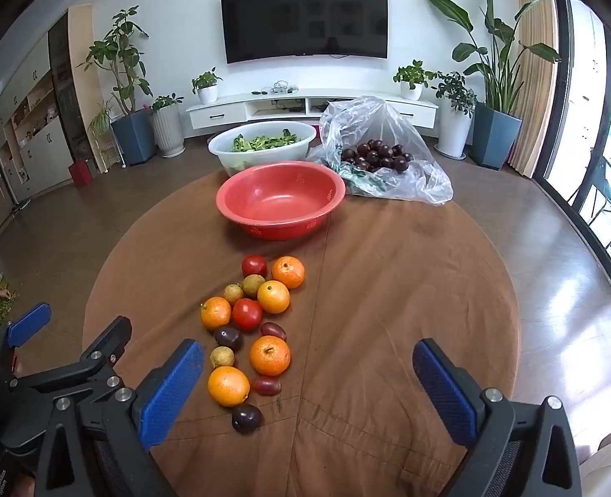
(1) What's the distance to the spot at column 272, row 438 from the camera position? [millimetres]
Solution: 178 mm
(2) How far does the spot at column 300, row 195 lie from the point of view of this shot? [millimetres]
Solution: 453 mm
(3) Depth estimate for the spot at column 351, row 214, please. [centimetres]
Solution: 41.6 cm
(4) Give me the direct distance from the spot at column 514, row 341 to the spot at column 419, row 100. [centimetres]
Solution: 204.8 cm
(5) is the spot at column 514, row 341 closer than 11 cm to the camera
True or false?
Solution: false
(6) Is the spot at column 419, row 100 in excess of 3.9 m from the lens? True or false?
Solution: false
